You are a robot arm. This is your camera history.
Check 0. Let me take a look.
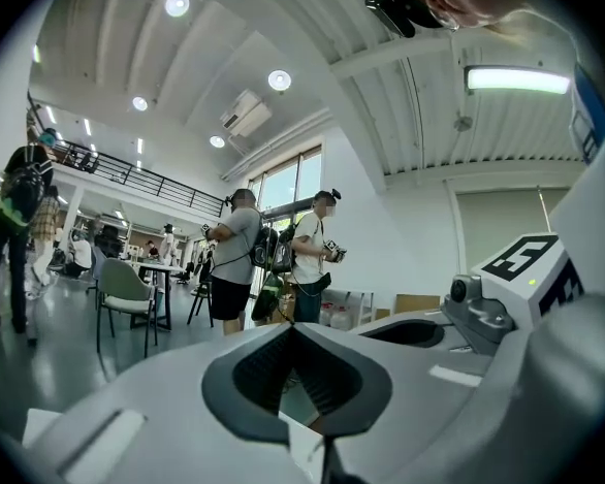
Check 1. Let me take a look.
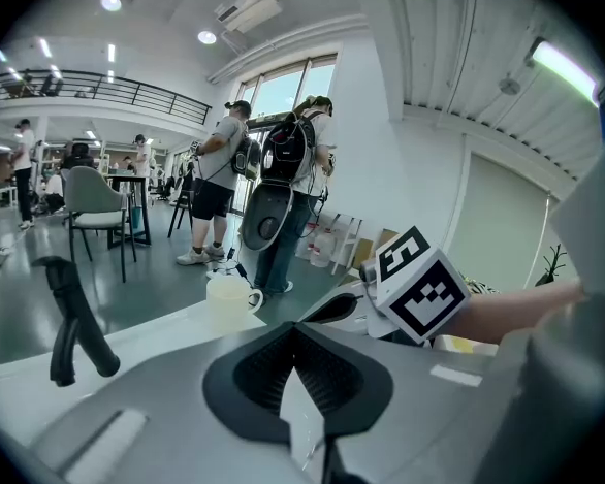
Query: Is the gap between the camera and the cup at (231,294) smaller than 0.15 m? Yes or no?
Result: No
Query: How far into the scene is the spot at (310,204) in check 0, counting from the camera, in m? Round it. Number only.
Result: 3.7
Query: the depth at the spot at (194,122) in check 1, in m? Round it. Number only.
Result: 3.9
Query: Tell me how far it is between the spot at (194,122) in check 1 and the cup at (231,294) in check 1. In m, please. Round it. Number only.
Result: 6.7
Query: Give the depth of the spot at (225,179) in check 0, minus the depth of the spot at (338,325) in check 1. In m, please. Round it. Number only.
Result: 6.0
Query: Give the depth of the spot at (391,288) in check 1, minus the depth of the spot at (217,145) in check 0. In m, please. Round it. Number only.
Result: -4.3
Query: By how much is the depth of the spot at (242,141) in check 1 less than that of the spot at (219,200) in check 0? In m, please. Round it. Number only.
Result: 4.8
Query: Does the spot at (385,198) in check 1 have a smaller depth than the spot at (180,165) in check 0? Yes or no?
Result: Yes
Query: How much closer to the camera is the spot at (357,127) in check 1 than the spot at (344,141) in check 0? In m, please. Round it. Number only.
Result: 1.1
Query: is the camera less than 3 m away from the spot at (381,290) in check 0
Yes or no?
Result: Yes
